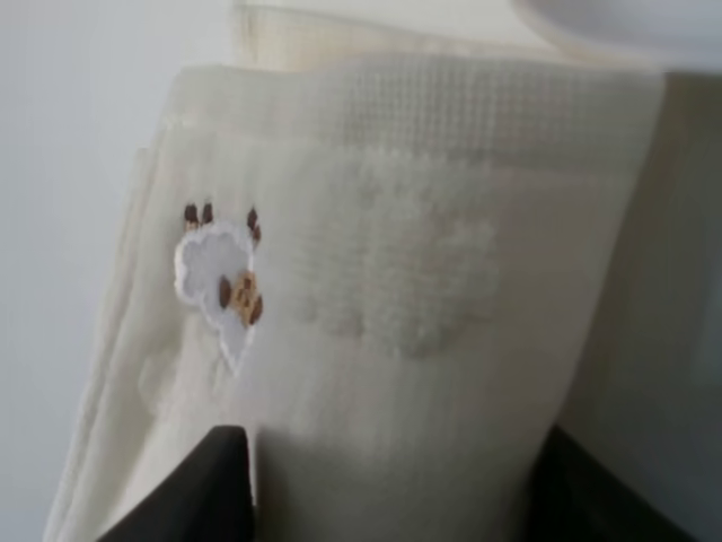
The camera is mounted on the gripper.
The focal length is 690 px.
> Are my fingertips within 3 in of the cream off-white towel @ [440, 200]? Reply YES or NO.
YES.
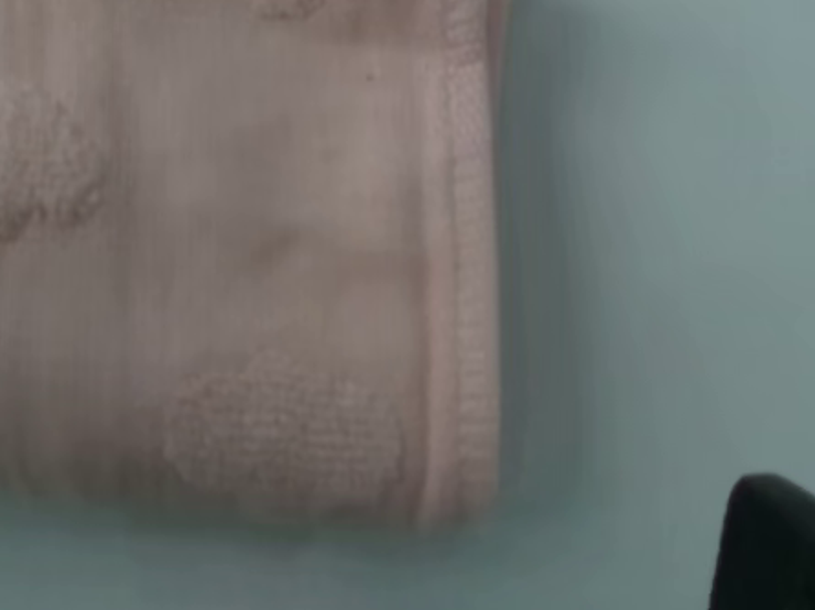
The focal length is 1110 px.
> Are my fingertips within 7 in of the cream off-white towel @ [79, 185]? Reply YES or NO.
YES.
